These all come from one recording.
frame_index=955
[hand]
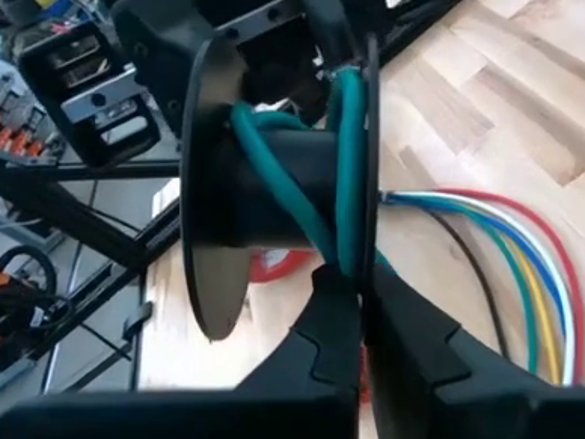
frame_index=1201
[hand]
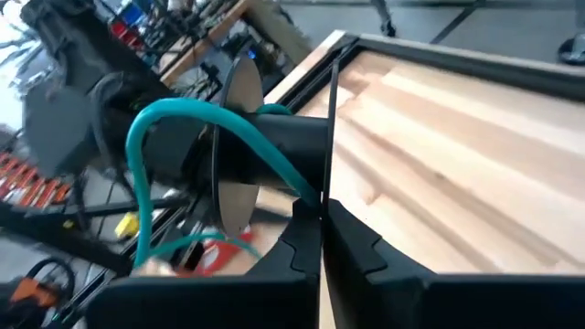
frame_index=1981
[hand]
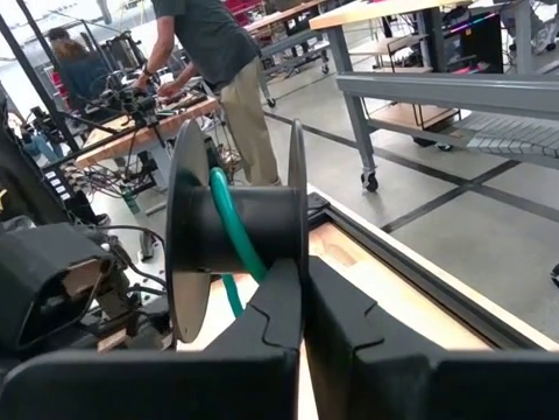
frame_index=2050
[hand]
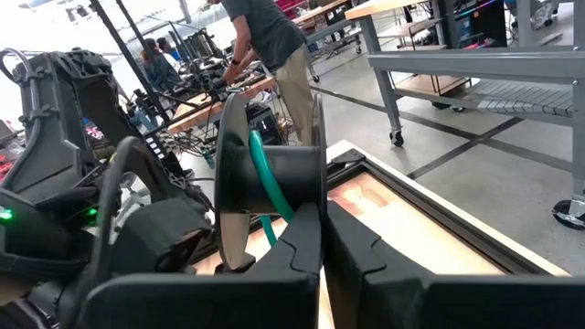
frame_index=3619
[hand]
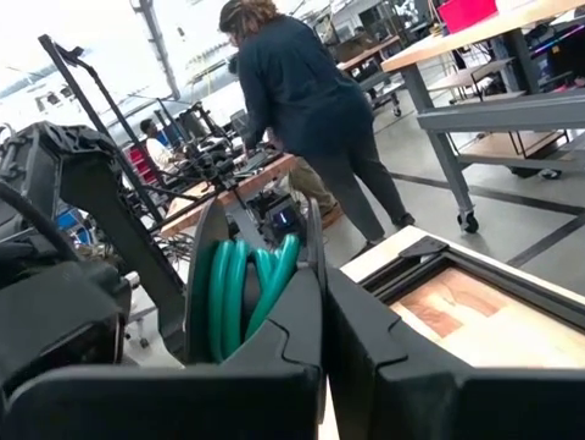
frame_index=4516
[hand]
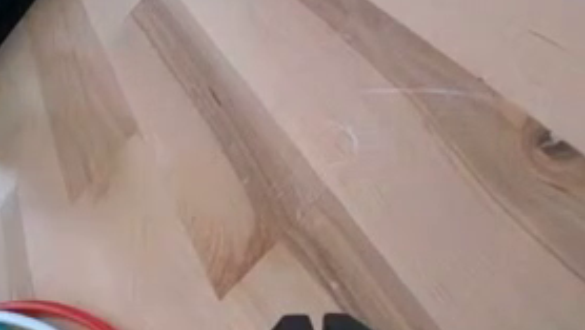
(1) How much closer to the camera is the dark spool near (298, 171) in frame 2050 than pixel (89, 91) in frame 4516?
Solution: 198 mm
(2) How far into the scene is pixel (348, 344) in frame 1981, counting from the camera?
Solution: 63 mm
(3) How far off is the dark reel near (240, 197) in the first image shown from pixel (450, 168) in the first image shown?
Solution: 376 mm
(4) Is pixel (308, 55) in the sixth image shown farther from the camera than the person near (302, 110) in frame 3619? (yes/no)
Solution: no
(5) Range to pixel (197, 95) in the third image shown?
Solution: 2136 mm
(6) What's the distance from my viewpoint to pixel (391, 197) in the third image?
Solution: 2131 mm
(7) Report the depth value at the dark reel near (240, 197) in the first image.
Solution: 108 mm
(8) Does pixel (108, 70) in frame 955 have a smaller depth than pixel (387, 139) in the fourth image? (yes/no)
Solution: yes
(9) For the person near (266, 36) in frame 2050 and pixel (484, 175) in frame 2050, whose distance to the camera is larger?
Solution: the person near (266, 36) in frame 2050
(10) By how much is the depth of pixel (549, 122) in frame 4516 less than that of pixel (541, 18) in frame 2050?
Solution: 2828 mm
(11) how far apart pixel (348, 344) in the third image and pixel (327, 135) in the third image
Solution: 3373 mm
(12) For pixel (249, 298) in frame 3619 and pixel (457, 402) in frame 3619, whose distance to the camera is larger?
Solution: pixel (249, 298) in frame 3619
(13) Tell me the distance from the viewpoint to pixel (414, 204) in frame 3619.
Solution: 2851 mm
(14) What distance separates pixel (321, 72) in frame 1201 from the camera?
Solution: 665 mm
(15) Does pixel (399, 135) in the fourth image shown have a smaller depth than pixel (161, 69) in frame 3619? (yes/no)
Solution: yes
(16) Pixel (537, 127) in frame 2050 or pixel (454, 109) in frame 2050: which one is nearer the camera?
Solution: pixel (537, 127) in frame 2050
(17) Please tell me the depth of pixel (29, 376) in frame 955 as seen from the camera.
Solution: 2879 mm
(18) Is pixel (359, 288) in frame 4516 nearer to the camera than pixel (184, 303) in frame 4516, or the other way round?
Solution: pixel (359, 288) in frame 4516
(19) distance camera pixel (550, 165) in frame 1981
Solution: 1184 mm
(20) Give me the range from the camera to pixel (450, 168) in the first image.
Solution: 447 mm
